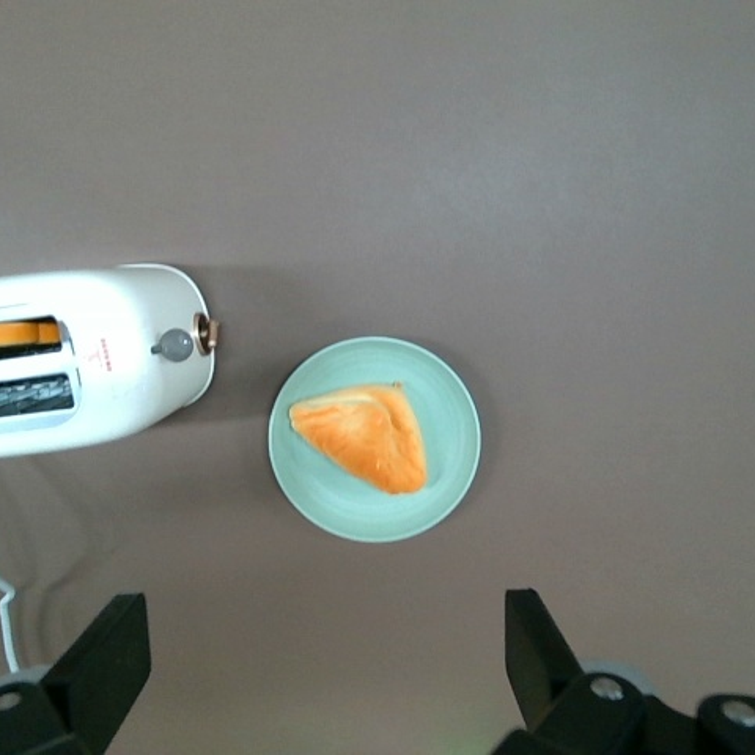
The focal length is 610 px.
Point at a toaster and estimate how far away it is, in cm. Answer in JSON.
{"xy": [128, 360], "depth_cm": 42.4}
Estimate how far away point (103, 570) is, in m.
0.629
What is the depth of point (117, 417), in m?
0.432
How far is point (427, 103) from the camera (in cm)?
53.7
